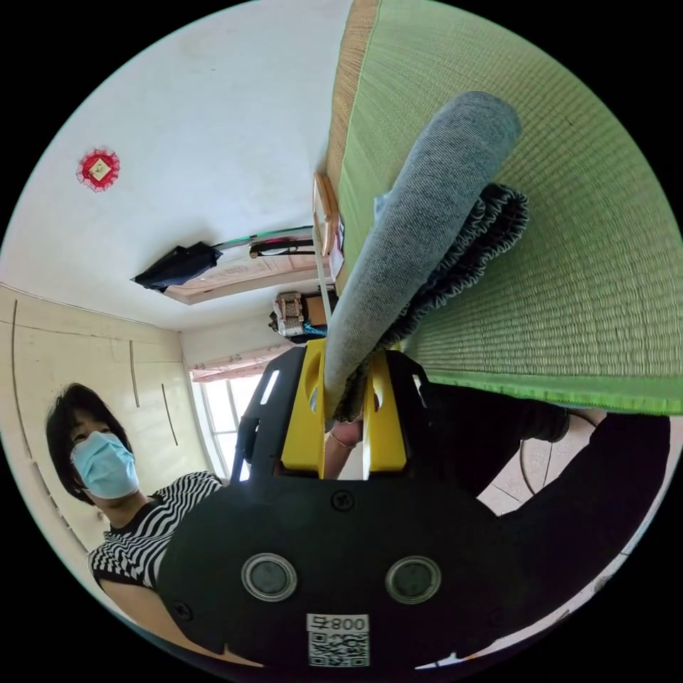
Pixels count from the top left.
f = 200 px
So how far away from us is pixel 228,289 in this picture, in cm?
297.6

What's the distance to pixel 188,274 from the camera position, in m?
1.642

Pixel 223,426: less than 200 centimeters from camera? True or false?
False

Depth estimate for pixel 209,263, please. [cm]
165.6

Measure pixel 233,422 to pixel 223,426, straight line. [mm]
384

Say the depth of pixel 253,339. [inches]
170.3

